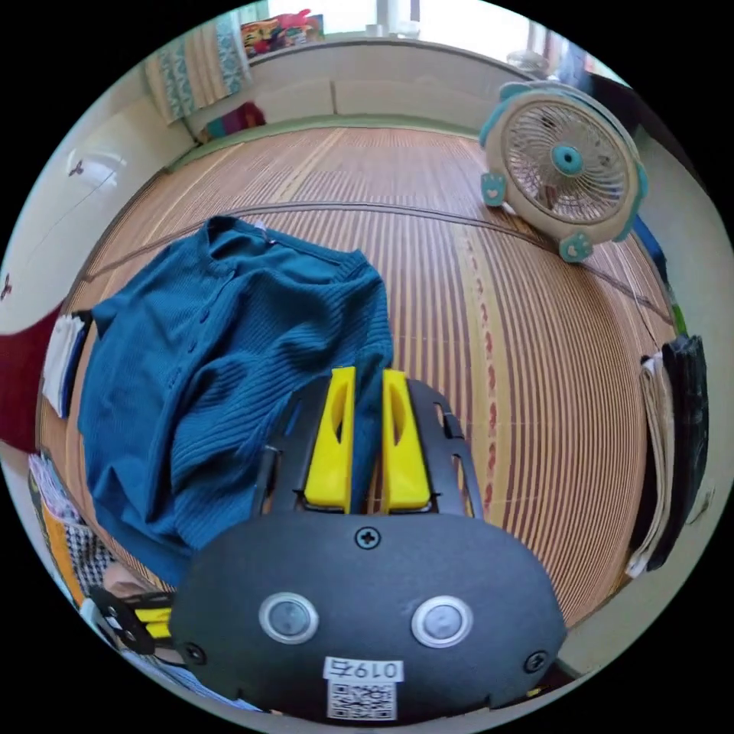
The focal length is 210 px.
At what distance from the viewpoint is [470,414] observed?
14.3cm

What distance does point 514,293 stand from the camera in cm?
18.3

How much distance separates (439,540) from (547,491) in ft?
0.53

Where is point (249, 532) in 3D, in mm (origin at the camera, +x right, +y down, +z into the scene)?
(-32, 42, 42)

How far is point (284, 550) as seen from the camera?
0.04 m

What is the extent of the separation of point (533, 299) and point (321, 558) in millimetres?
266

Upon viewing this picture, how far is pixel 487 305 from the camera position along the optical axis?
17.7 cm

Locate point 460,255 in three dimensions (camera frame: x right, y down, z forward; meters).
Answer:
(0.099, -0.127, 0.200)

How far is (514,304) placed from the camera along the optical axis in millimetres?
178

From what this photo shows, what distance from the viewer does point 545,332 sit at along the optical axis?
170 mm

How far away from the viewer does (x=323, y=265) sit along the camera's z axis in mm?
186

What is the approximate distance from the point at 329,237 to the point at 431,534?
0.857 feet

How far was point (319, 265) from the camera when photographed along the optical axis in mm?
185

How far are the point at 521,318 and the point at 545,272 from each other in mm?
120

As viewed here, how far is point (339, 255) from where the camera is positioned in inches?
7.34

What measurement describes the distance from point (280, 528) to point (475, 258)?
0.27m

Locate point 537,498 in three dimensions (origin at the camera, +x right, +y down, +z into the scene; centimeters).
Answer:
(13.3, 9.9, 12.0)
